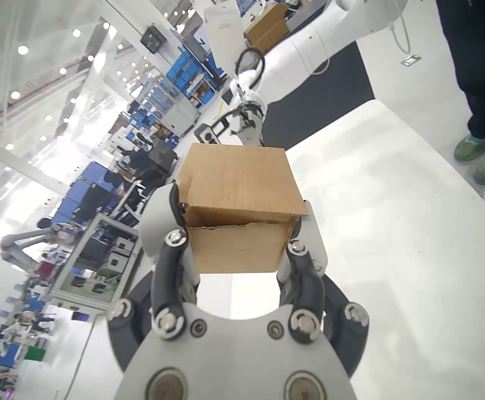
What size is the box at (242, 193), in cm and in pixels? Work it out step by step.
Actual span ≈ 10.3 cm
Endpoints: (242, 146), (242, 272)
Span in pixels = 272 − 146 = 126 px
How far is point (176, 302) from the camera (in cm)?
6.6
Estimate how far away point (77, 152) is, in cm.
623.2
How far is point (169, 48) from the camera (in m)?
6.06
